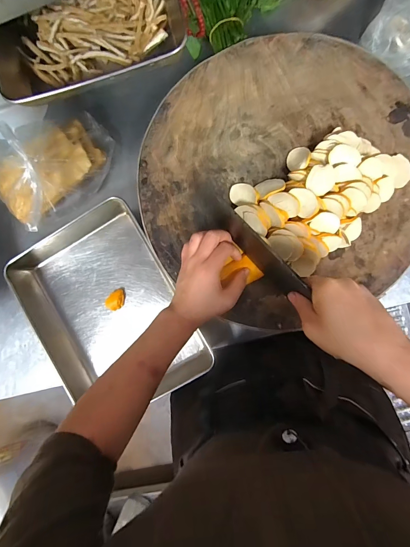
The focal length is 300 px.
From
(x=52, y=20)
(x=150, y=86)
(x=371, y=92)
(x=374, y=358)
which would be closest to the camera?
(x=374, y=358)

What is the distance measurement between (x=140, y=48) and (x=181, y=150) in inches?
6.10

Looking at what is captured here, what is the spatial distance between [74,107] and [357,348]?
2.145 ft

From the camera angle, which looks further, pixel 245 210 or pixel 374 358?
pixel 245 210

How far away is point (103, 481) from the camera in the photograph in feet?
1.021

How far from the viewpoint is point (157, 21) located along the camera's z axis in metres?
0.413

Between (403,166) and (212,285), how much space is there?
1.100 ft

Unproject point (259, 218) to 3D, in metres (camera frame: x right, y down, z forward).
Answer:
(0.082, -0.083, 0.449)

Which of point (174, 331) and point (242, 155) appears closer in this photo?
point (174, 331)

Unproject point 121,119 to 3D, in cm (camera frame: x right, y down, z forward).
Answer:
(-16.7, -30.9, 56.9)

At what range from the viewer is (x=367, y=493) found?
233mm

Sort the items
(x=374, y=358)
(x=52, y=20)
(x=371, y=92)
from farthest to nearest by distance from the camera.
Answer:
(x=371, y=92), (x=52, y=20), (x=374, y=358)

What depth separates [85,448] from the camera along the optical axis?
308 millimetres

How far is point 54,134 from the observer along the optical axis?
501mm

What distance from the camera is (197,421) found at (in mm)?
425

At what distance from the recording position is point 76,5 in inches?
15.09

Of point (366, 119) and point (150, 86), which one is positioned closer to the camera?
point (366, 119)

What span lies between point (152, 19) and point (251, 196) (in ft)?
0.972

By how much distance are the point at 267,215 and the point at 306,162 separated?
0.096 m

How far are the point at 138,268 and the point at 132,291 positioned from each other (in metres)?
0.047

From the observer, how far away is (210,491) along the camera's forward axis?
22.8 centimetres

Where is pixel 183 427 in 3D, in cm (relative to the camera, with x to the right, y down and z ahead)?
(-3.4, 23.5, 47.0)

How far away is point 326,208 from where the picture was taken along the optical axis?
1.431 ft
